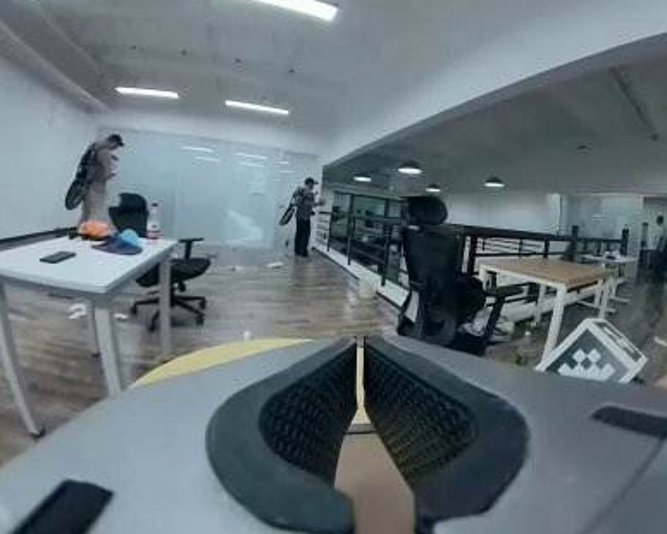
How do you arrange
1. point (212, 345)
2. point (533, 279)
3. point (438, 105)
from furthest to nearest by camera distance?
point (438, 105) > point (212, 345) > point (533, 279)

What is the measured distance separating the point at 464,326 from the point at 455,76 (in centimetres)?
224.6

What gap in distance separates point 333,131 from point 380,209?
2.262m

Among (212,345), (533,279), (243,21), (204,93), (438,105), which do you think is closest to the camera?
(533,279)

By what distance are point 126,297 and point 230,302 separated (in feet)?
3.475

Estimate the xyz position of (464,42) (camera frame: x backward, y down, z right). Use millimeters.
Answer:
(-1690, -2085, 1229)

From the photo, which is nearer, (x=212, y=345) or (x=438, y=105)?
(x=212, y=345)

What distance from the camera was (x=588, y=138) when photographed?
3.722 m

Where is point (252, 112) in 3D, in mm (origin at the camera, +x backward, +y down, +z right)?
(-5226, -3468, -1955)

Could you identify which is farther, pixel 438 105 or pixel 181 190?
pixel 181 190

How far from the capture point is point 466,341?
126.7cm

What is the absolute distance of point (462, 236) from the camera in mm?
2143

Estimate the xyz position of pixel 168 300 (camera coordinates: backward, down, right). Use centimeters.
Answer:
(-151.1, 23.7, -101.1)

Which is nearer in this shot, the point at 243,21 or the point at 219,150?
the point at 243,21

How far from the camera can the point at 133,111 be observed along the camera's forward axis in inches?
173.09

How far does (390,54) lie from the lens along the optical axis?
115.77 inches

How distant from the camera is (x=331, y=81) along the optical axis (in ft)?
14.641

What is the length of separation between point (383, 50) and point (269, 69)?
245.9 centimetres

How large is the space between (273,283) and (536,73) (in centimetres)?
356.8

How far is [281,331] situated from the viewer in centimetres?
225.2

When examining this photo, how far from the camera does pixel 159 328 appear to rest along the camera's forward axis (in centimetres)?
195.7

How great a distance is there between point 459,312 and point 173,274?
209.0 centimetres

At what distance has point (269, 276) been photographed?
382.4cm
